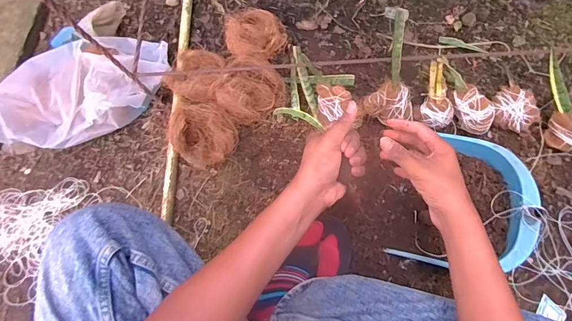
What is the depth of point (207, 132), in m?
0.705
